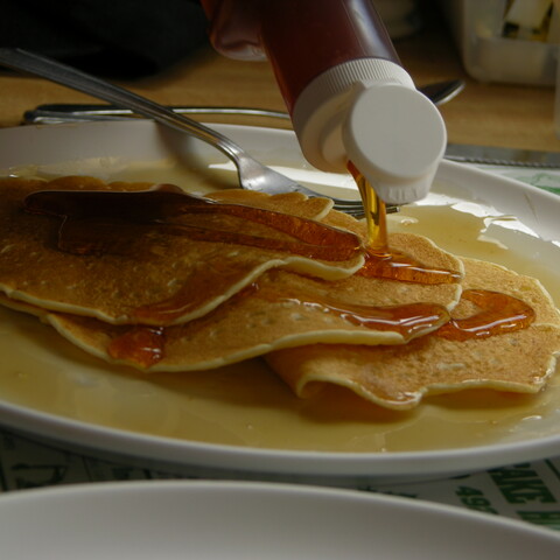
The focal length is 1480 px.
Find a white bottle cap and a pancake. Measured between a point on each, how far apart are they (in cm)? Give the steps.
White bottle cap: at (372, 127), depth ~ 41.7 cm
Pancake: at (278, 317), depth ~ 41.2 cm
Offset in the image plane ~ 6.0 cm
Depth offset = 41.7 - 41.2 = 0.5 cm
Straight-line distance = sqrt(offset in the image plane**2 + depth offset**2) = sqrt(6.0**2 + 0.5**2) = 6.0 cm
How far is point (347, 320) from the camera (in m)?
0.416
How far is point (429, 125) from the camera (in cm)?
41.9
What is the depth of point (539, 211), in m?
0.542
